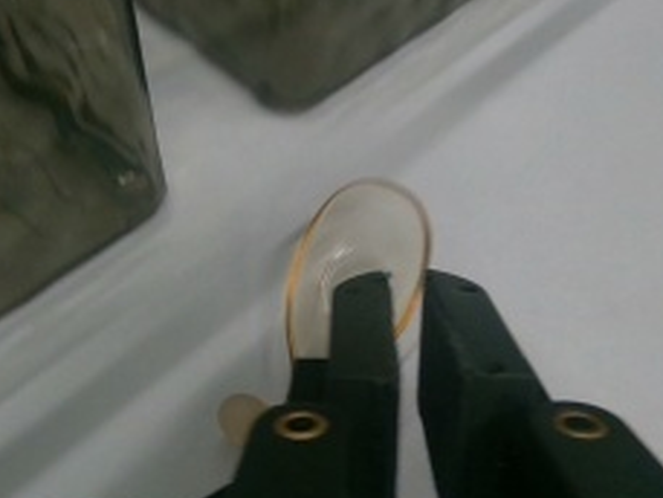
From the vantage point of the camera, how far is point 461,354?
7.6cm

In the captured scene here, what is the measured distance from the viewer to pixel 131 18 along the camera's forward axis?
0.352 ft

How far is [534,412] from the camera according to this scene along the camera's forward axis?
67 mm

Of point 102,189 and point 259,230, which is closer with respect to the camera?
point 102,189

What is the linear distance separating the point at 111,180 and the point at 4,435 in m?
0.052

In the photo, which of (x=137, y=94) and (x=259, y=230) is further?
(x=259, y=230)

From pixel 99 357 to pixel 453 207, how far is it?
8.9 cm

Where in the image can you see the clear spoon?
(357, 247)

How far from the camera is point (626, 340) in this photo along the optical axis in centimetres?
14.0

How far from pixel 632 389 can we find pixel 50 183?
12.5cm

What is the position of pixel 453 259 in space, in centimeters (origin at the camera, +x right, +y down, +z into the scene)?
(2.9, 0.3, 14.8)

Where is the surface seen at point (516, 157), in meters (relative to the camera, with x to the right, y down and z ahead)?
(0.050, -0.024, 0.168)

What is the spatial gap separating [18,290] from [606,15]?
0.632 feet

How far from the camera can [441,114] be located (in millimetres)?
175

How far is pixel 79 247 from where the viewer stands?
0.437ft

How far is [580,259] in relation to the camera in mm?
151

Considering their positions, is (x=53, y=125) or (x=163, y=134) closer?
(x=53, y=125)

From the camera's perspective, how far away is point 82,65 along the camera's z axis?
10.4 centimetres
